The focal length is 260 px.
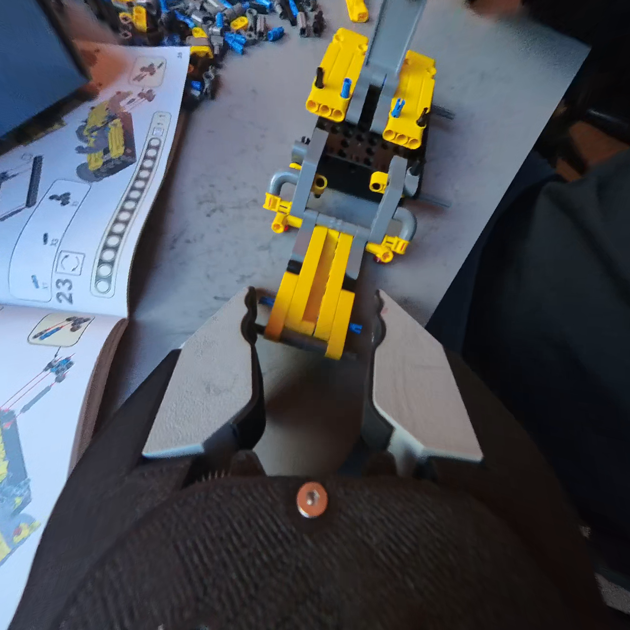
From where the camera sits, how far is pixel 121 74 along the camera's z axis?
0.172 m

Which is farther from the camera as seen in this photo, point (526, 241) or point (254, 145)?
point (526, 241)

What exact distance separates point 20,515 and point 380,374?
0.155m

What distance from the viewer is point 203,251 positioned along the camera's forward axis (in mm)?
156

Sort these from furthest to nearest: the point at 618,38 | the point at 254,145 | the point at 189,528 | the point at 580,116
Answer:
1. the point at 580,116
2. the point at 618,38
3. the point at 254,145
4. the point at 189,528

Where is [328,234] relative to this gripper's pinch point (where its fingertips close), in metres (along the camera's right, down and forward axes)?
(0.008, -0.032, 0.003)

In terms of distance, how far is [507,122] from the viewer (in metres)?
0.225

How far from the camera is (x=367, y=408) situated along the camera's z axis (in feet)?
0.241

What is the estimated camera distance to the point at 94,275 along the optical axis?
0.132 m

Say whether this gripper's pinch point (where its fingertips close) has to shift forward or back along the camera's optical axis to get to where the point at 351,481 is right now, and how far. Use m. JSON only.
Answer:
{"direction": "back", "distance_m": 0.100}

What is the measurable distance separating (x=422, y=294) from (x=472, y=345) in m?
0.125

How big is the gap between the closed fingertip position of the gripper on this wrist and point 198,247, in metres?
0.073

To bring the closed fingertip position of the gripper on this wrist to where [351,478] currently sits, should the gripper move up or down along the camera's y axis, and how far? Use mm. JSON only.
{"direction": "down", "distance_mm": 48}

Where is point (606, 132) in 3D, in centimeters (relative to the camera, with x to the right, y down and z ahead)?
(36.3, -22.7, 32.9)

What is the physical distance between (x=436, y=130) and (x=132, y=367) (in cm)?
26.8

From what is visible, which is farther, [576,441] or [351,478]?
[576,441]

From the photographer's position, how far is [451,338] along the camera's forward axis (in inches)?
9.81

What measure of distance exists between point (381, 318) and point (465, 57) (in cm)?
28.8

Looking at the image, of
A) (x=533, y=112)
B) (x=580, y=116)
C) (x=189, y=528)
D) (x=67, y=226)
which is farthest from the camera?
(x=580, y=116)

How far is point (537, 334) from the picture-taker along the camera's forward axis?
0.686ft

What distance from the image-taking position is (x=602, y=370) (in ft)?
0.567

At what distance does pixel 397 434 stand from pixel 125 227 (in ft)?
0.528

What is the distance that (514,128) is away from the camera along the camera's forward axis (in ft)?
0.737

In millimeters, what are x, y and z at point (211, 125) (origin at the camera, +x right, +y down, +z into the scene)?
(-70, -128, 179)

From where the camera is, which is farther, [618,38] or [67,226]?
[618,38]

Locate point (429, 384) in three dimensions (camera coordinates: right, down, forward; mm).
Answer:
(34, 21, 78)

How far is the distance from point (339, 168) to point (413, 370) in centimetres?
12.6
